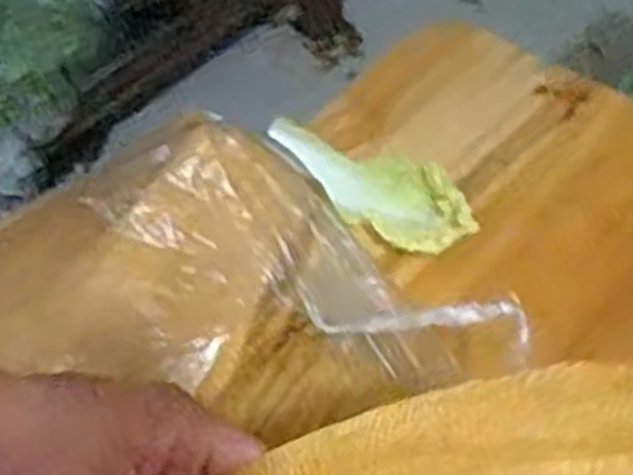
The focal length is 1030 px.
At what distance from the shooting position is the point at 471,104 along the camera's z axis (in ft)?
2.913

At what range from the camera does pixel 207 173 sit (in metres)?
0.596

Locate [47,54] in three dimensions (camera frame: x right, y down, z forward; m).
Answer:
(-0.357, -0.242, 1.377)

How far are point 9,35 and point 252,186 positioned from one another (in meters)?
0.848

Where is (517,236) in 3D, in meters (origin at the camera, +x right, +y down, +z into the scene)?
(0.155, 0.000, 0.788)

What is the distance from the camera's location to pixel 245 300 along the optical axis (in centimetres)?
59.6

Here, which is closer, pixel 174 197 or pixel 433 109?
pixel 174 197

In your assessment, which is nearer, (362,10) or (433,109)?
(433,109)

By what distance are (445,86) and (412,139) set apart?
0.065 meters

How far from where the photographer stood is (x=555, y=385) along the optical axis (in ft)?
1.218

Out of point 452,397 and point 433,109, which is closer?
point 452,397

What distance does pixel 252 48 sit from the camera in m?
1.731

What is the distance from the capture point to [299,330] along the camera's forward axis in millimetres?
700

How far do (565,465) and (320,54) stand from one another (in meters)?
1.499

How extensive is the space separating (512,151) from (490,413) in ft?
1.648

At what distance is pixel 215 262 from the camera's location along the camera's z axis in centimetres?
59.4

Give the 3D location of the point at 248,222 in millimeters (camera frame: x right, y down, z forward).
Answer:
(-41, -9, 616)

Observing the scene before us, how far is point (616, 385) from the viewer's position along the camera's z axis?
0.363 m

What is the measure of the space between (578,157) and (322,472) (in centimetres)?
51.1

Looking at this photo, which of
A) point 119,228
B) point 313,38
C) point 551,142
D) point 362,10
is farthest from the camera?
point 362,10

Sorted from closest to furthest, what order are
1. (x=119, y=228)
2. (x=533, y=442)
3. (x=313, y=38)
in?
(x=533, y=442) < (x=119, y=228) < (x=313, y=38)

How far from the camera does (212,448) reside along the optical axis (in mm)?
407

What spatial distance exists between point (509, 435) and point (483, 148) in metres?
0.512
